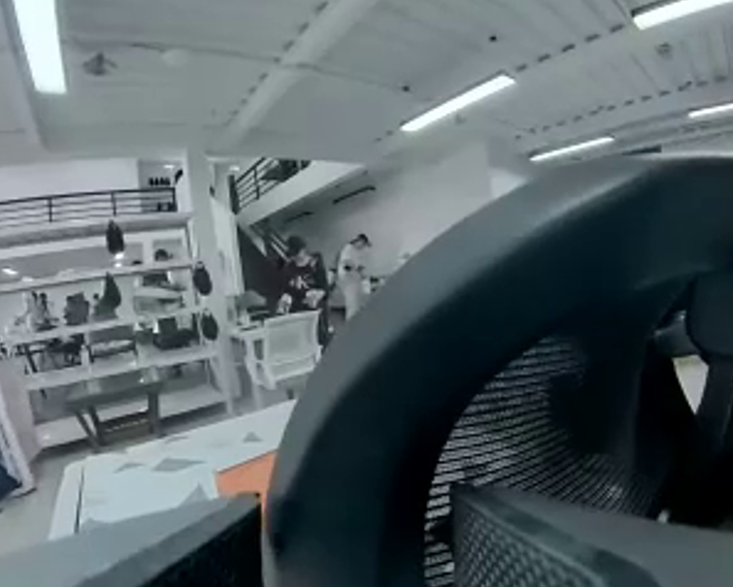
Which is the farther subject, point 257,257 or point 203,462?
point 257,257

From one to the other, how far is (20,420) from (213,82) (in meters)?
3.193

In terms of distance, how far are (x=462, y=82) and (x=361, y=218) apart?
2.310 meters

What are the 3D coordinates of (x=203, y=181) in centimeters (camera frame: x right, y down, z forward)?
(-164.7, -115.2, 351.0)

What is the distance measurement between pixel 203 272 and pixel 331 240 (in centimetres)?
256.9

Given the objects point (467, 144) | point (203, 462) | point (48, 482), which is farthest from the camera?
point (467, 144)

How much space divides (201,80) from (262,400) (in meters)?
2.767

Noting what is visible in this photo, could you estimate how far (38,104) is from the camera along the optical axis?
219.8 cm

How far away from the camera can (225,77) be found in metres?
2.698

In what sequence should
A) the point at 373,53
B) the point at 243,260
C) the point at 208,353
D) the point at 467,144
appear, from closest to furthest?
1. the point at 373,53
2. the point at 208,353
3. the point at 467,144
4. the point at 243,260

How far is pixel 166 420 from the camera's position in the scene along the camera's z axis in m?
2.940

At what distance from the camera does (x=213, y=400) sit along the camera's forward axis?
318.7cm

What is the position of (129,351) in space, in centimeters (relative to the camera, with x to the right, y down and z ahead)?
(-250.1, 61.1, 349.2)

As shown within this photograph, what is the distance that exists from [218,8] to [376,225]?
342.5 centimetres

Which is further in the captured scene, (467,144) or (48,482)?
(467,144)

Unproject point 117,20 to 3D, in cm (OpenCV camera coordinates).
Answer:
(-149.8, -168.2, 170.7)

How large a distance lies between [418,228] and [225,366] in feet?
9.530

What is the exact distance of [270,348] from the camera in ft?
8.802

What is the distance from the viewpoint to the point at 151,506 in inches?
21.43

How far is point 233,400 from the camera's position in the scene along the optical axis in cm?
342.3

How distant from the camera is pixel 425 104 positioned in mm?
3755

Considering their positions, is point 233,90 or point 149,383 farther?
point 233,90

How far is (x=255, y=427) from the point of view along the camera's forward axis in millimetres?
877
